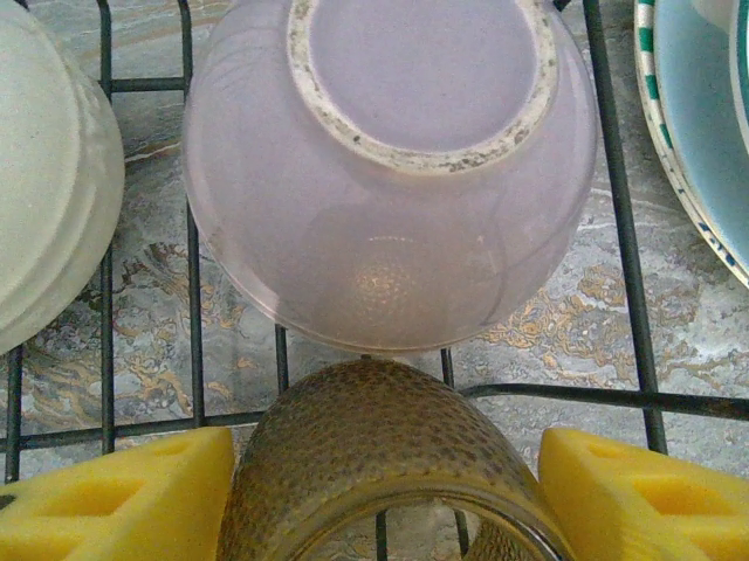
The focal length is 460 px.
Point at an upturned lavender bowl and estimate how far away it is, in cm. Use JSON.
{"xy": [398, 175], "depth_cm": 8.2}
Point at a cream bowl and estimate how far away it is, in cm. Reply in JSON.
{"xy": [47, 175], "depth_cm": 10.9}
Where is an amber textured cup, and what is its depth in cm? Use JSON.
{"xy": [375, 444], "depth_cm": 7.7}
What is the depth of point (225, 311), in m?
0.163
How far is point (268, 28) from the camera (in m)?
0.086
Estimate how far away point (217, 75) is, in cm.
9.4
